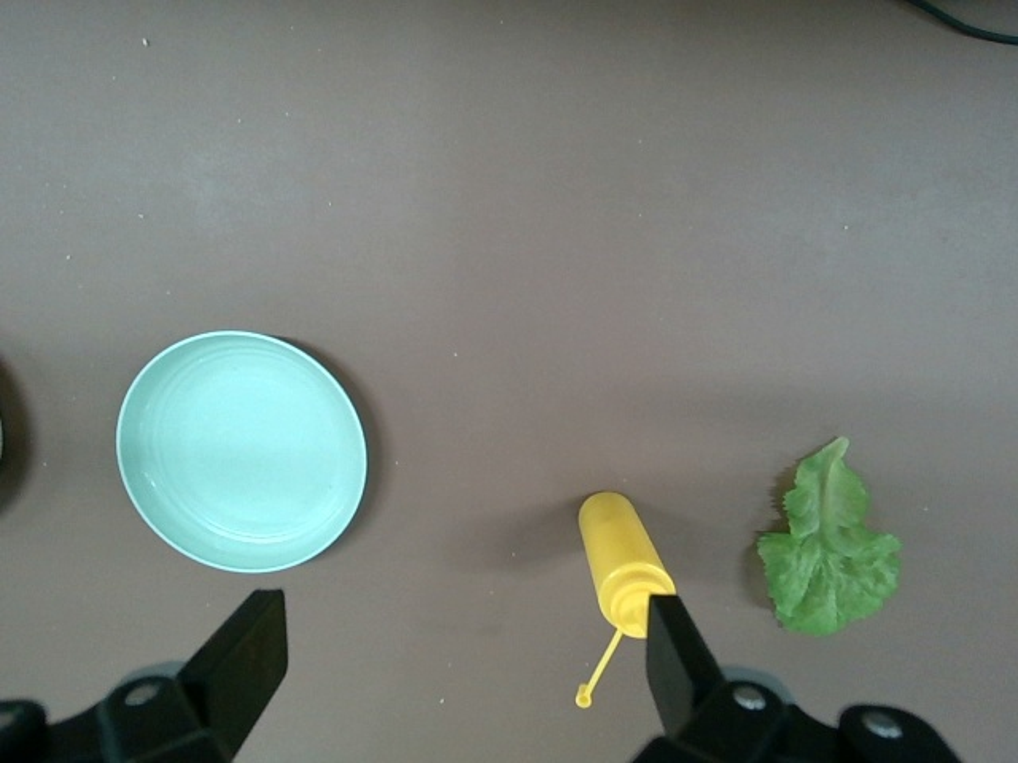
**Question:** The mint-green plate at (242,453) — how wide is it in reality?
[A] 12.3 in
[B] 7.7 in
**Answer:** [B] 7.7 in

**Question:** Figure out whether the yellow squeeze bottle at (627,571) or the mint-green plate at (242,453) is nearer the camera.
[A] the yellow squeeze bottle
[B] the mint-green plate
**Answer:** [A] the yellow squeeze bottle

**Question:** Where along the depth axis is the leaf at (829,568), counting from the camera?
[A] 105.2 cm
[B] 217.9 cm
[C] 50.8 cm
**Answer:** [C] 50.8 cm

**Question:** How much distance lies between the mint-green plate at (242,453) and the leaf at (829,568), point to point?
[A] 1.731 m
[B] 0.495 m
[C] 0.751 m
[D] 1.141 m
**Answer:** [B] 0.495 m

